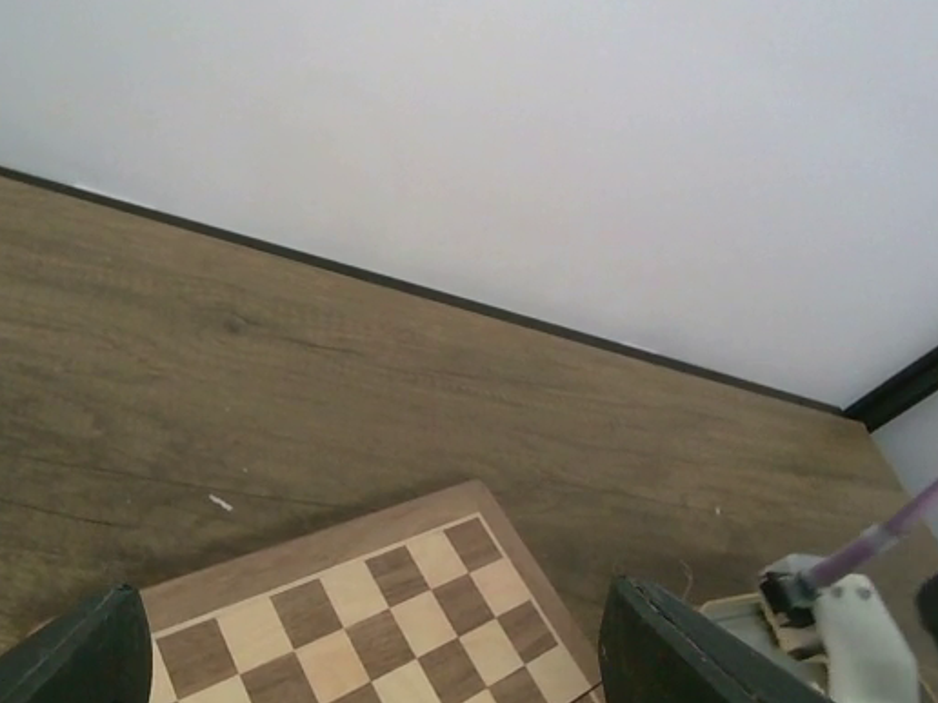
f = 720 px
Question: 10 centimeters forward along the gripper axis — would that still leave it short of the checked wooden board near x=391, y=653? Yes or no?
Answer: Yes

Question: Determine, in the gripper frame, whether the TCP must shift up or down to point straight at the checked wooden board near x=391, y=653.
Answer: Down

